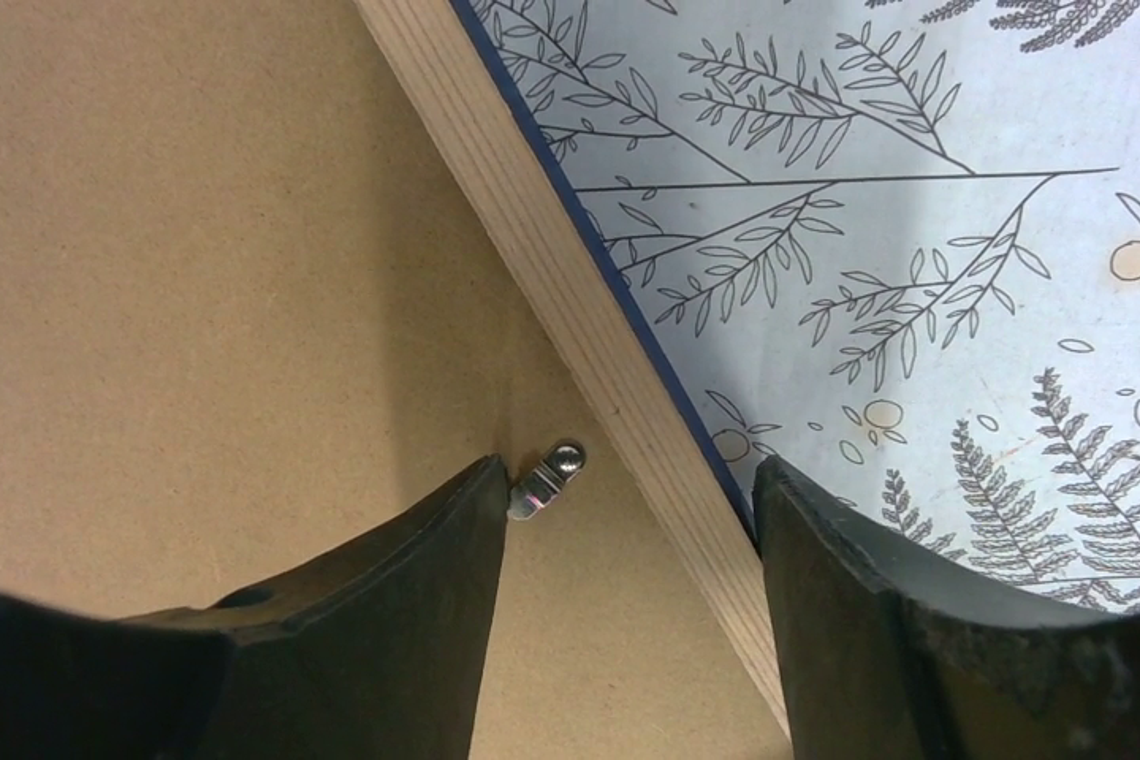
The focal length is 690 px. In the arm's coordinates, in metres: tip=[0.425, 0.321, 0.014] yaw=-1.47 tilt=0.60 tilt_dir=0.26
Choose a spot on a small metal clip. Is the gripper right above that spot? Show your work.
Small metal clip: at (554, 471)
Spot straight below the gripper: (632, 463)
Gap right in the image ≈ -0.017 m
Gap up in the image ≈ -0.002 m
Image right, in the arm's axes = (cos(yaw), sin(yaw)) = (cos(-1.47), sin(-1.47)) = (0.101, -0.995)
Image up, in the arm's axes = (-sin(yaw), cos(yaw)) = (0.995, 0.101)
Move = gap right × image right + gap up × image up = -0.017 × (0.101, -0.995) + (-0.002) × (0.995, 0.101) = (-0.004, 0.017) m
Target = tip + move = (0.425, 0.321) + (-0.004, 0.017) = (0.421, 0.338) m
Length of the move = √((-0.004)² + 0.017²) = 0.017 m
Lined up (within 0.02 m)? 0.017 < 0.02, so yes
